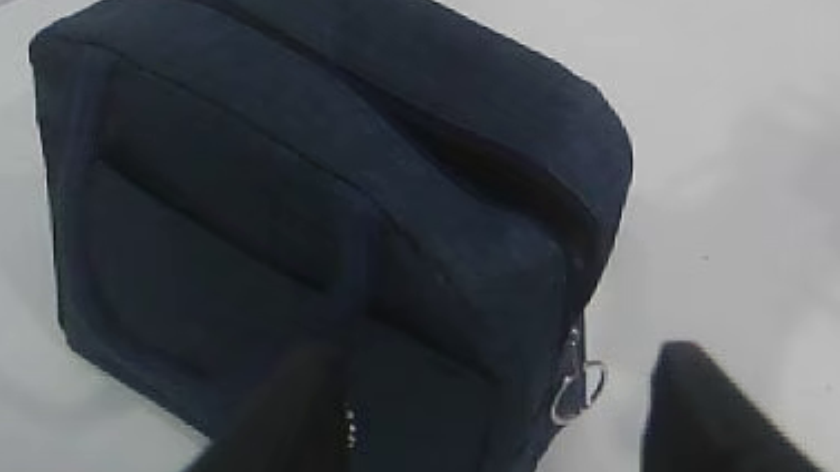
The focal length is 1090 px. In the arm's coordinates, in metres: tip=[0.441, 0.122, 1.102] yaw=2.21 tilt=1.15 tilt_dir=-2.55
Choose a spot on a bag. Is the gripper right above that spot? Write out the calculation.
Bag: pixel (290, 148)
Spot straight below the gripper: below the picture
Error right in the picture ≈ -0.050 m
Error up in the picture ≈ 0.194 m
Picture right, in the arm's axes = (cos(yaw), sin(yaw)) = (cos(2.21), sin(2.21)) = (-0.597, 0.803)
Picture up, in the arm's axes = (-sin(yaw), cos(yaw)) = (-0.803, -0.597)
Move = error right × picture right + error up × picture up = -0.050 × (-0.597, 0.803) + 0.194 × (-0.803, -0.597) = (-0.126, -0.156) m
Goal = tip + move = (0.441, 0.122) + (-0.126, -0.156) = (0.315, -0.034) m
Length of the move = √((-0.126)² + (-0.156)²) = 0.201 m
Lined up (within 0.02 m)? 0.201 ≥ 0.02, so no
